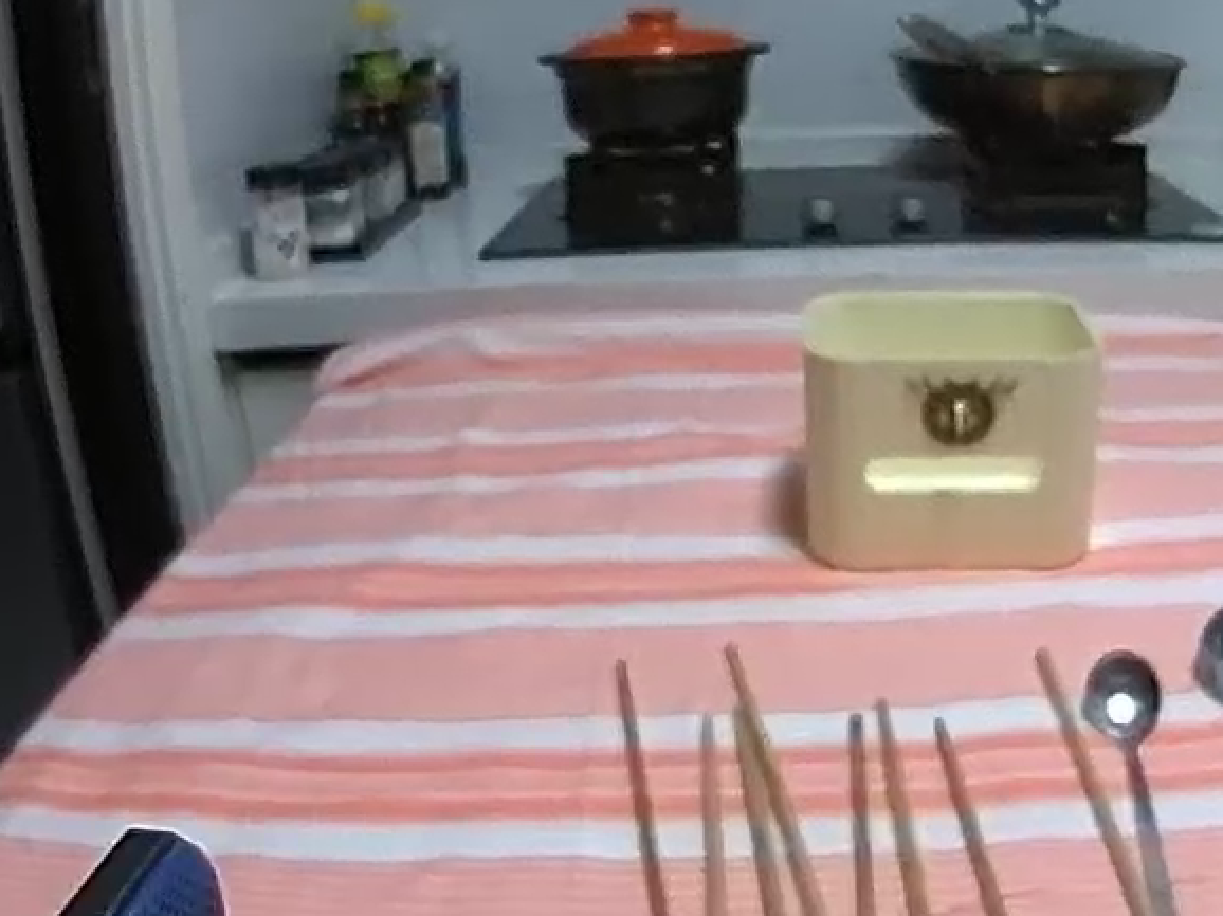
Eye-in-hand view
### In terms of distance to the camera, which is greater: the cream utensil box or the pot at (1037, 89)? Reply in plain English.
Looks like the pot.

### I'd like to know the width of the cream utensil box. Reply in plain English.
15.8cm wide.

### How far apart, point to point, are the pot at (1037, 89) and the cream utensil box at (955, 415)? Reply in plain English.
The distance is about 68.0cm.

